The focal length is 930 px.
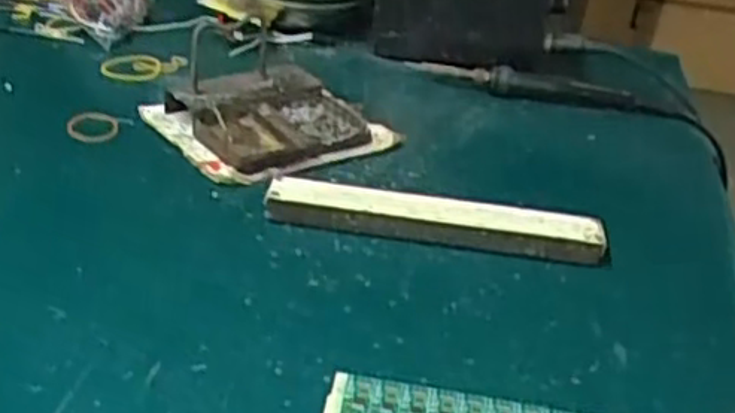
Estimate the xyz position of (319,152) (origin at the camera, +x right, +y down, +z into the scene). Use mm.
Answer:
(-32, -36, 634)

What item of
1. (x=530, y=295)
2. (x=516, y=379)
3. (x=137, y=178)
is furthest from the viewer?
(x=137, y=178)

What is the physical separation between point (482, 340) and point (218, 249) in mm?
158

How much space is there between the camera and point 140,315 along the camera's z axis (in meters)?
0.468

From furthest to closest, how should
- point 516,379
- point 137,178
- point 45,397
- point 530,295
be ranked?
point 137,178 → point 530,295 → point 516,379 → point 45,397

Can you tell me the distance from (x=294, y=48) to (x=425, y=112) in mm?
150

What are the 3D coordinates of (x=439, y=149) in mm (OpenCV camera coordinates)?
(50, -40, 666)

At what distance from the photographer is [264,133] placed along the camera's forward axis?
63.4cm

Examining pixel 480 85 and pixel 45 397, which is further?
pixel 480 85

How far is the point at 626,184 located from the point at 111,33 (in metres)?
0.416

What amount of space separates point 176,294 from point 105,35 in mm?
337

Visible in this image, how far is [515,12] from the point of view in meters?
0.764

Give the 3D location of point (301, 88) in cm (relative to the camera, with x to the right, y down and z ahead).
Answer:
(-4.8, -8.6, 68.4)

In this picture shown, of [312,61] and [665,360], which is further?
[312,61]

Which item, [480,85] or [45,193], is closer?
[45,193]

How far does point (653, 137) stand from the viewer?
733 millimetres

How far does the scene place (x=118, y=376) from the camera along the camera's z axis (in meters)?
0.427

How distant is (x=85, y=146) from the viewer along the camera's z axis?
61.3cm

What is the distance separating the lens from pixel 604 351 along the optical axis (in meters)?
0.487

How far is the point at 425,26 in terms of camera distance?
2.540 feet

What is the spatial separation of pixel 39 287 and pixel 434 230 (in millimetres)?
226

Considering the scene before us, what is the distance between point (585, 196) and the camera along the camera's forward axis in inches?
25.26

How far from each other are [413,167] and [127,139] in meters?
0.196
